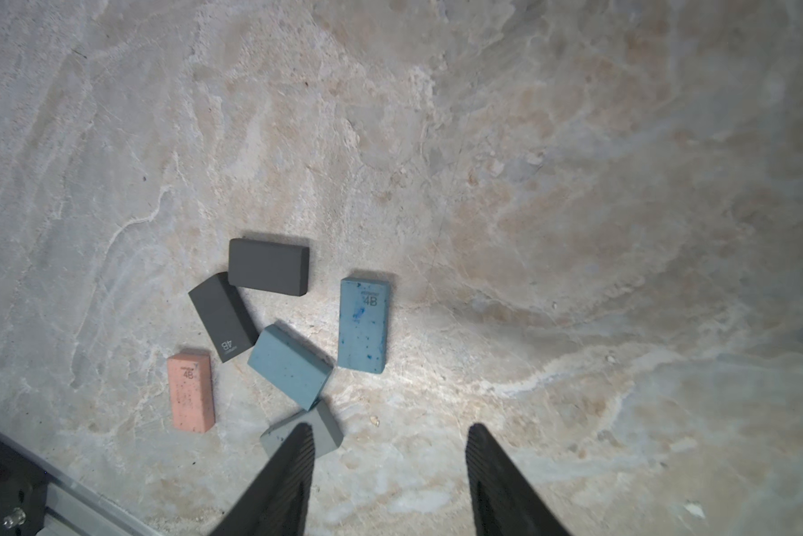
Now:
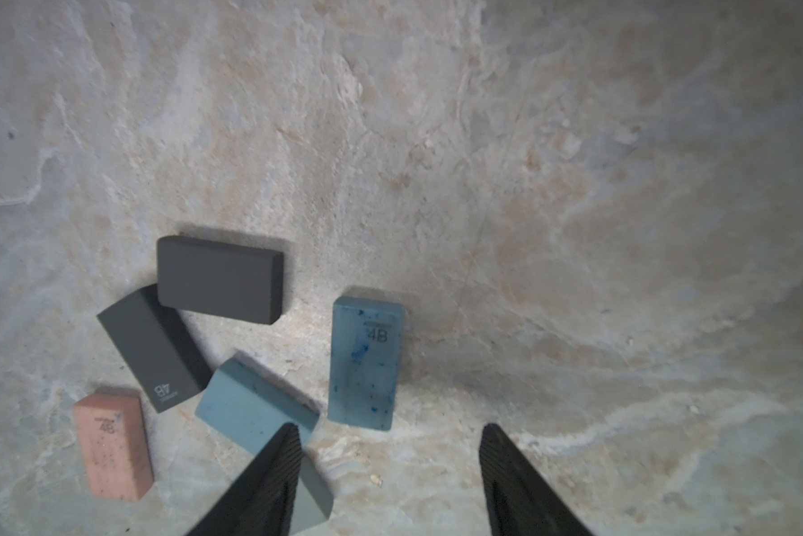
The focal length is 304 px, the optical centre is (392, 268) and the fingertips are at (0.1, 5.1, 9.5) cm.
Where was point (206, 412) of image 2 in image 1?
[255, 361]
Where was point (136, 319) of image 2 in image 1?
[213, 294]
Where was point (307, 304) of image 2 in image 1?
[324, 283]
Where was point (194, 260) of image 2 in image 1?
[251, 253]
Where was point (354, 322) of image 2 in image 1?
[354, 292]
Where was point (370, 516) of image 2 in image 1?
[370, 452]
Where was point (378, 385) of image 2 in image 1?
[371, 339]
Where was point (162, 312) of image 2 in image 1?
[229, 290]
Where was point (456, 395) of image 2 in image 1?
[430, 350]
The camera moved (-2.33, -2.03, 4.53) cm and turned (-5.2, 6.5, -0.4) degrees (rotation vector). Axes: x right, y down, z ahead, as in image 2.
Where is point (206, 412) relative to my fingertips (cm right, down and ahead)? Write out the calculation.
Same point in image 1: (255, 361)
Lens distortion: small
Without the rotation = (255, 361) rotated by (5.2, -6.5, 0.4) degrees = (214, 335)
Shift in y = 335 - 412 = -77 px
Pixels from centre = 335 - 268 = 67 px
Depth = (focal length * move down - pixels from centre * move ahead) / shift = (304 * (-2.03) - 67 * 4.53) / (-77) = (-617.12 - 303.51) / (-77) = -920.63 / (-77) = 12.0 cm
Right of the camera ≈ -7.3 cm
Down from the camera ≈ 5.3 cm
From the fingertips = (right, down, depth) - fingertips = (-7.3, 5.3, 12.0) - (0.1, 5.1, 9.5) = (-7.4, 0.2, 2.5) cm
Between the fingers? no
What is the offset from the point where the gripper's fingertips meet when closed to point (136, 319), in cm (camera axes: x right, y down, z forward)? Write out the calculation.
Same point in image 1: (213, 294)
Lens distortion: small
Without the rotation = (213, 294) rotated by (5.2, -6.5, 0.4) degrees = (164, 266)
Shift in y = 266 - 319 = -53 px
Pixels from centre = 266 - 268 = -2 px
Depth = (focal length * move down - pixels from centre * move ahead) / shift = (304 * (-2.03) - (-2) * 4.53) / (-53) = (-617.12 - (-9.06)) / (-53) = -608.06 / (-53) = 11.5 cm
Right of the camera = (x - centre x) * depth / focal length = (136 - 392) * 11.5 / 304 = -9.7 cm
Down from the camera = (y - centre y) * depth / focal length = (319 - 268) * 11.5 / 304 = 1.9 cm
From the fingertips = (right, down, depth) - fingertips = (-9.7, 1.9, 11.5) - (0.1, 5.1, 9.5) = (-9.8, -3.2, 2.0) cm
Between the fingers? no
